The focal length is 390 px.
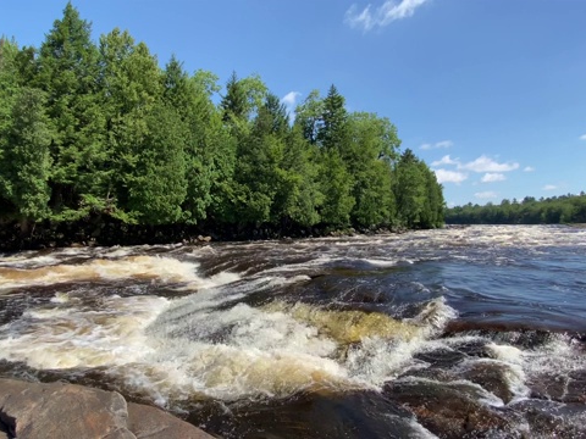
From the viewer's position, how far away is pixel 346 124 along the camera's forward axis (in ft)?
202

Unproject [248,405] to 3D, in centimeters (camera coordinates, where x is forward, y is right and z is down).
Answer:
(638, -74, 303)

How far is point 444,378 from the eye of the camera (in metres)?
6.96

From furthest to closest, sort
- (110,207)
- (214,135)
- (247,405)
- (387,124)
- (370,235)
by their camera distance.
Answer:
(387,124) → (370,235) → (214,135) → (110,207) → (247,405)

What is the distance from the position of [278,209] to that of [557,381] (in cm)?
3654

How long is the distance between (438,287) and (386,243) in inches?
893

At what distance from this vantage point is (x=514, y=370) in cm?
710

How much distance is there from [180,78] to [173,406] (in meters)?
43.6

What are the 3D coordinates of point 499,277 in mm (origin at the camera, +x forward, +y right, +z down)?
(16493, 8285, 2332)

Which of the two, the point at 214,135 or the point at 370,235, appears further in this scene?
the point at 370,235

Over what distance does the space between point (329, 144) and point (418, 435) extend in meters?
57.3

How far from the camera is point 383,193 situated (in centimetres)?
6104

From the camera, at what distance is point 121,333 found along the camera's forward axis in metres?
10.1

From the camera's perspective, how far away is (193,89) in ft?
150

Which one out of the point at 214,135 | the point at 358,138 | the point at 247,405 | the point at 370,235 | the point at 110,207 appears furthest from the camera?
the point at 358,138

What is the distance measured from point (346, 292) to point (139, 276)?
35.9 feet

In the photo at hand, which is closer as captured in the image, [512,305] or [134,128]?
[512,305]

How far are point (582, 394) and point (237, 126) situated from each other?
148 feet

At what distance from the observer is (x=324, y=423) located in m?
5.85

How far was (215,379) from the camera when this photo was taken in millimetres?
7303

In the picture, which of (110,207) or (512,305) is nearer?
(512,305)

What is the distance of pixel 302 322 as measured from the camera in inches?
392

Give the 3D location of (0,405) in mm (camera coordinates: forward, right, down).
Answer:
(4794, -3740, 2381)
